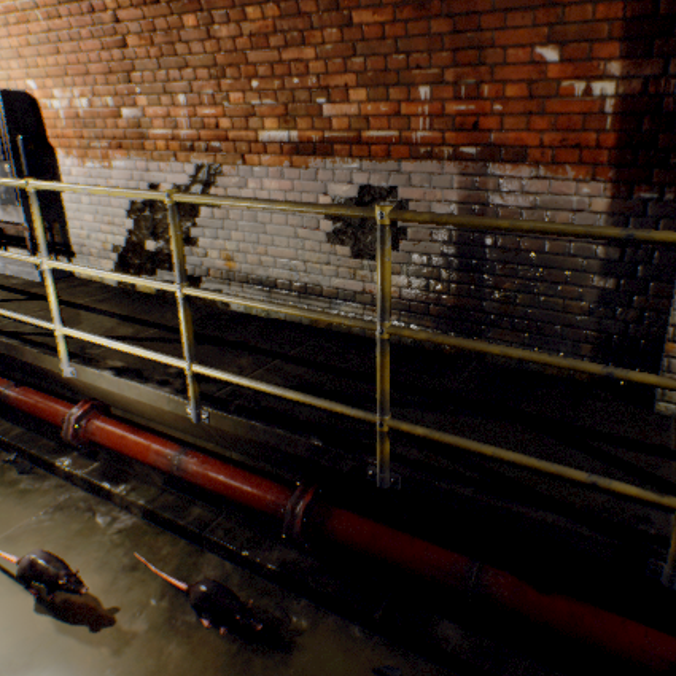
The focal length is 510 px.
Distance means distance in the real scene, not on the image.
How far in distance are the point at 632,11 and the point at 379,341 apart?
213 centimetres

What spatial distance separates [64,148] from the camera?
5.36m

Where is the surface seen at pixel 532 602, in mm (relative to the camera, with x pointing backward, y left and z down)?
(-2330, -892, 1182)

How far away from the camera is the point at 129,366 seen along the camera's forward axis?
3719mm

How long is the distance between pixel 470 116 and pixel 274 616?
3.11 m

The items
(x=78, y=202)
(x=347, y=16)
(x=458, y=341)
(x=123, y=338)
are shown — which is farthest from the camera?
(x=78, y=202)

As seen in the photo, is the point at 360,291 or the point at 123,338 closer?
the point at 360,291

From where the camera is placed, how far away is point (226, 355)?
383 cm

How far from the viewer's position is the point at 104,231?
216 inches

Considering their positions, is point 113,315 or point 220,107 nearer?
point 220,107

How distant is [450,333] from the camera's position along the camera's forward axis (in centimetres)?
363

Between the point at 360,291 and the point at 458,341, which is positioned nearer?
the point at 458,341

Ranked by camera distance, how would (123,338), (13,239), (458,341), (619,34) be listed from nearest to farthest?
(458,341)
(619,34)
(123,338)
(13,239)

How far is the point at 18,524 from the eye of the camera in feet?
12.6

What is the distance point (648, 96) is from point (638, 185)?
47cm

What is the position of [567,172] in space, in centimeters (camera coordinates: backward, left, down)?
(-281, -137, -99)

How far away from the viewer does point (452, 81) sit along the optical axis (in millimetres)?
2966

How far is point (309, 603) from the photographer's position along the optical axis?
10.0 ft

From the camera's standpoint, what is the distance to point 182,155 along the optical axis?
449 centimetres

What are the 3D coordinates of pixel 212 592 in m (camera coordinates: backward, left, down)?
(-2.90, 0.63, 1.31)

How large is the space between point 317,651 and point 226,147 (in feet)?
11.6

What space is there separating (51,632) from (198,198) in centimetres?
241

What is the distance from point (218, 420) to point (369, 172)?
6.33 ft
